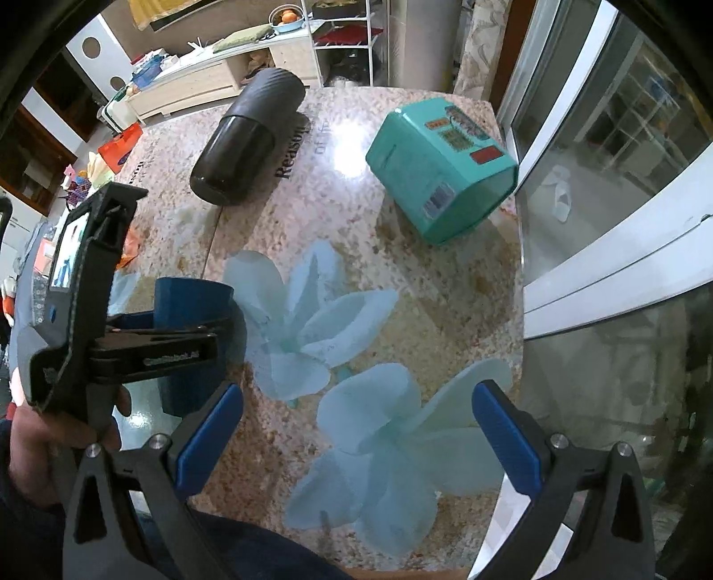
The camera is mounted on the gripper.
Tell me which of the point at <222, 327> and the point at <323, 203> sits nearer to the lens. Reply in plain English.
Looks like the point at <222, 327>.
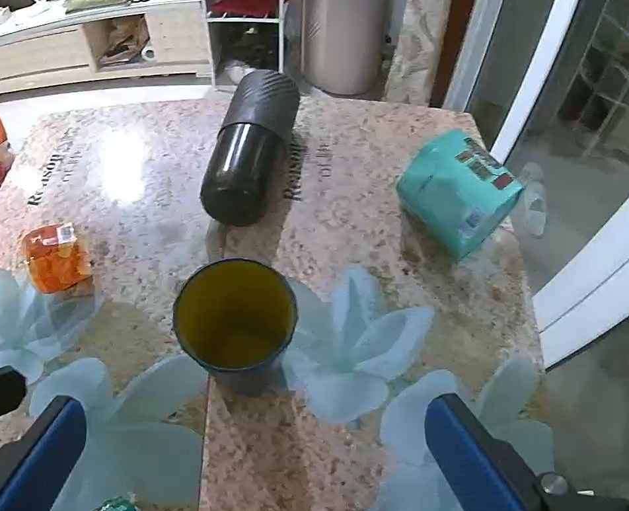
Tell me which of the point at <235, 347> and the point at <596, 358> sits nearer to the lens. Reply in plain English.
Looks like the point at <235, 347>.
